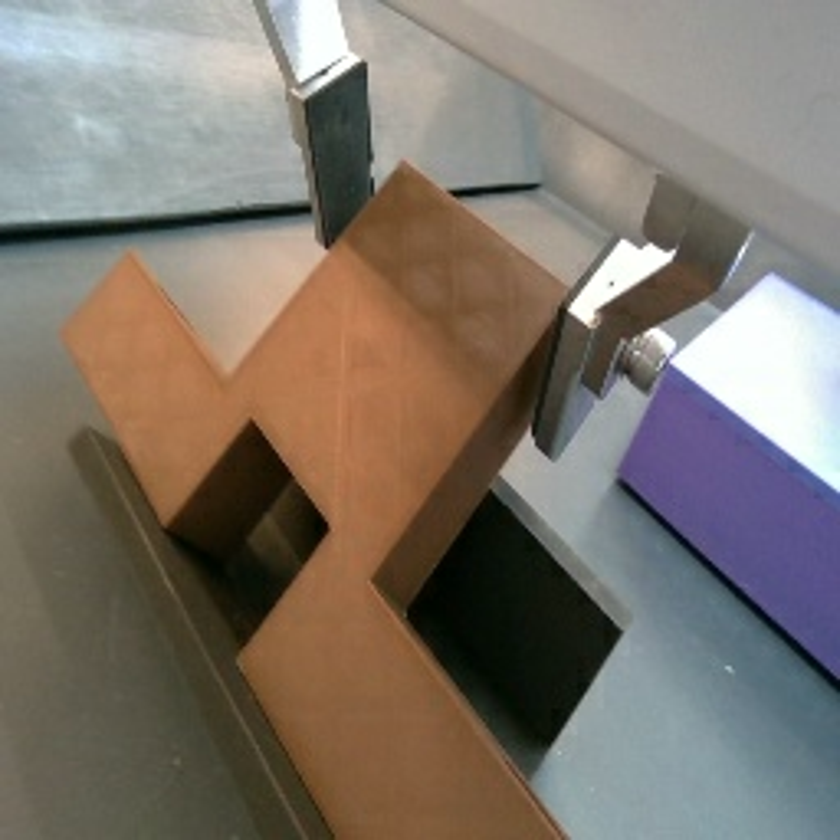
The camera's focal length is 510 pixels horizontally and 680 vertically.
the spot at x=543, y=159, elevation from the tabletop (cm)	2
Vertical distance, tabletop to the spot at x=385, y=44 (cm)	7
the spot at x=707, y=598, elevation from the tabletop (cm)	0
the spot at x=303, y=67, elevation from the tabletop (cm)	10
